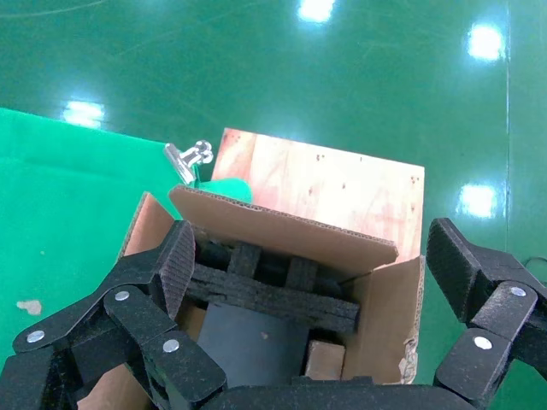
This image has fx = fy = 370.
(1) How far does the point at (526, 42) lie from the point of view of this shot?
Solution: Around 16.6 in.
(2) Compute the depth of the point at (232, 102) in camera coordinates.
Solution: Around 15.3 in.
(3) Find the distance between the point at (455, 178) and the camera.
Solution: Around 14.9 in.
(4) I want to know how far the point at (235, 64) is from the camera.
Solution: Around 15.6 in.
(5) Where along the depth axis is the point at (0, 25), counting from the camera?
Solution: Around 15.6 in.
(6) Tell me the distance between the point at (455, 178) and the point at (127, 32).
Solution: Around 14.9 in.
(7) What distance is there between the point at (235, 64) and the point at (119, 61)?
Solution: Around 4.7 in.
